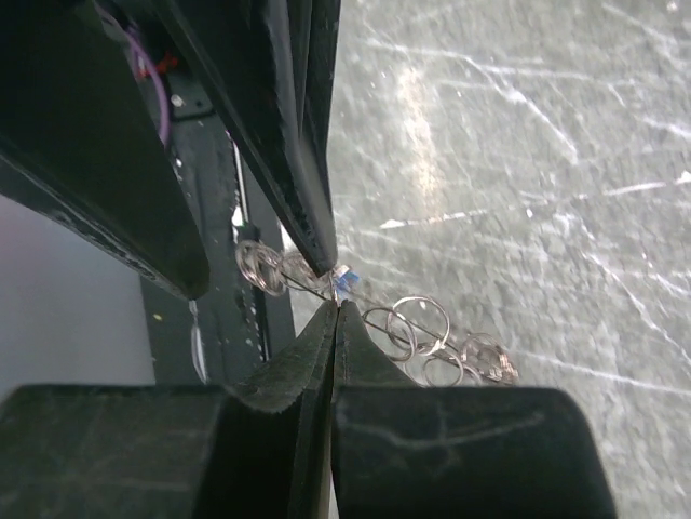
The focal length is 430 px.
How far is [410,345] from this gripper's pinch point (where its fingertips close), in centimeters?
29.8

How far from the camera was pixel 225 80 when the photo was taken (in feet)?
0.216

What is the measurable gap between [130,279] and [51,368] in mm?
128

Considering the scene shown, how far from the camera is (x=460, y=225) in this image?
0.434 metres

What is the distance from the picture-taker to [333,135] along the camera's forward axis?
445 millimetres

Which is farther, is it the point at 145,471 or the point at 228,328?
the point at 228,328

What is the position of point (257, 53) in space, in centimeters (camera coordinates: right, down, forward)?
(-1.4, -3.0, 6.3)

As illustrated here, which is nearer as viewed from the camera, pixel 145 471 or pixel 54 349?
pixel 145 471

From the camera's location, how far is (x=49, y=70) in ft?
0.264

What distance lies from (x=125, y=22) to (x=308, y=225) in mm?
440

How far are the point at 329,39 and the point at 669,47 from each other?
490mm

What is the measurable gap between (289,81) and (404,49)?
42.6 cm

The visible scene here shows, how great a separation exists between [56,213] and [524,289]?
0.416 metres

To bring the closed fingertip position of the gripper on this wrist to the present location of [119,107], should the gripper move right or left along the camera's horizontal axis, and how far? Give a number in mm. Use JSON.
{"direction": "left", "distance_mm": 50}

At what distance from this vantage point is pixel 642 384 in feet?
1.370

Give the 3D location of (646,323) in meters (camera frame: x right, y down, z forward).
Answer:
(0.293, 0.066, 0.420)

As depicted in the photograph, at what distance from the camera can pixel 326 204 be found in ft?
0.336

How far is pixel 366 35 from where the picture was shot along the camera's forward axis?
17.61 inches

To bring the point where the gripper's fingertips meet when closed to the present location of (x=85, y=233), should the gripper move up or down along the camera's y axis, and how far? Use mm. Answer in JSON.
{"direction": "up", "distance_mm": 24}

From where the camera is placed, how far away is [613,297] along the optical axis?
422mm

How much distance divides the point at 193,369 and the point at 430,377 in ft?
0.799

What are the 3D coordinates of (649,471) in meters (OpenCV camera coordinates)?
(0.292, 0.211, 0.414)

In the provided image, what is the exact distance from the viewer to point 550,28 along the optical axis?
17.18 inches

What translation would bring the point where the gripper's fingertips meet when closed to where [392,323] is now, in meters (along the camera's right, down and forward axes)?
(0.045, 0.049, 0.284)
